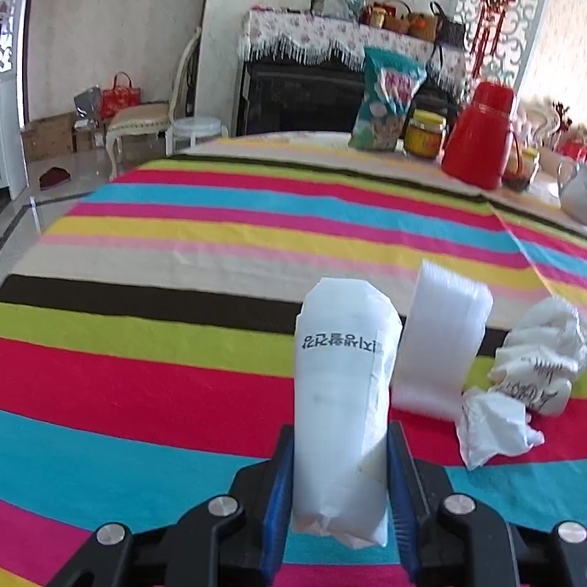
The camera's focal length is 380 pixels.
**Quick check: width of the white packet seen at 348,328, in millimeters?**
31 millimeters

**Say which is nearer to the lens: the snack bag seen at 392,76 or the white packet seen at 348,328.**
the white packet

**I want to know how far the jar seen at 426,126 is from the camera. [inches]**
28.9 inches

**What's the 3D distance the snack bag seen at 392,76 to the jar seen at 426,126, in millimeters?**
145 millimeters

